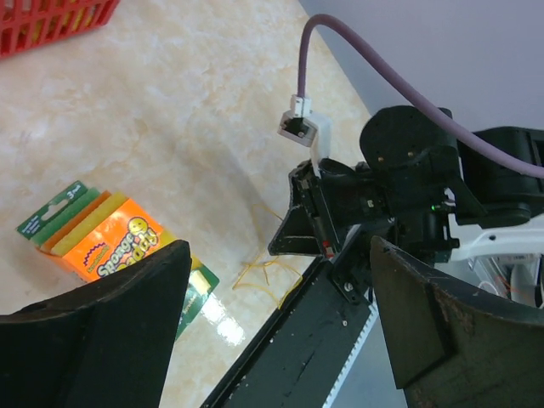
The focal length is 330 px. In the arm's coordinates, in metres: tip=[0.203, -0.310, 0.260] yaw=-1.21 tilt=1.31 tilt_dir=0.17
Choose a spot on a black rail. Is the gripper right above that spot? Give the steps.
Black rail: pixel (280, 341)
Going straight down, the gripper lands at: (140, 295)
Error right in the picture ≈ 0.178 m
Error up in the picture ≈ -0.044 m
Picture right, in the arm's axes = (cos(yaw), sin(yaw)) = (cos(-1.21), sin(-1.21)) = (0.353, -0.936)
Picture up, in the arm's axes = (-sin(yaw), cos(yaw)) = (0.936, 0.353)
Move = error right × picture right + error up × picture up = 0.178 × (0.353, -0.936) + (-0.044) × (0.936, 0.353) = (0.022, -0.182) m
Target = tip + move = (0.203, -0.310) + (0.022, -0.182) = (0.225, -0.492) m
Distance to move = √(0.022² + (-0.182)²) = 0.183 m
Lined up (within 0.02 m)? 0.183 ≥ 0.02, so no
